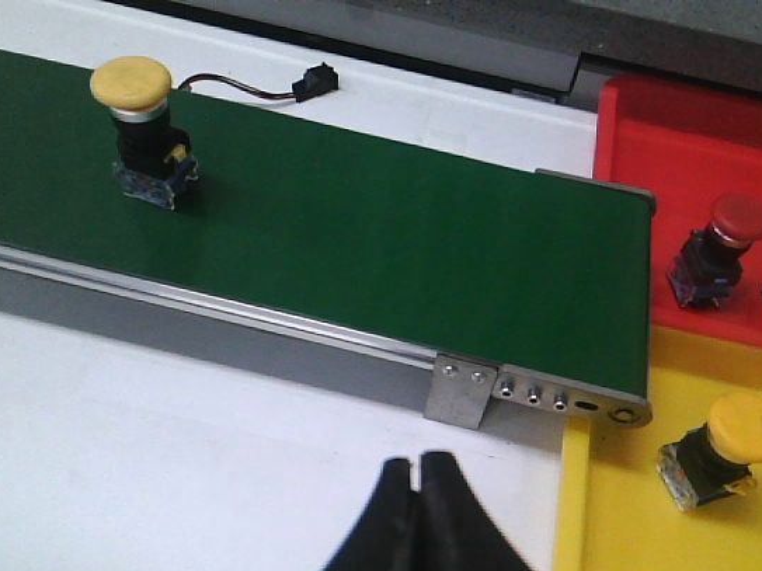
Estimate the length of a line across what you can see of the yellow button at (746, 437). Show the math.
Actual size ≈ 3.6 cm
Endpoints: (746, 393), (746, 463)
Size in pixels = 463 − 393 = 70 px
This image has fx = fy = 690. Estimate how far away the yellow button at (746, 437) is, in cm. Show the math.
Depth = focal length × actual size / size in pixels = 690 × 3.6 / 70 = 35.5 cm
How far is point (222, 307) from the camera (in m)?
0.365
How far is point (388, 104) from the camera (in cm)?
57.2
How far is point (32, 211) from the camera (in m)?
0.380
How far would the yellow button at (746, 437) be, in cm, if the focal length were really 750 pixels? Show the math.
Depth = focal length × actual size / size in pixels = 750 × 3.6 / 70 = 38.6 cm
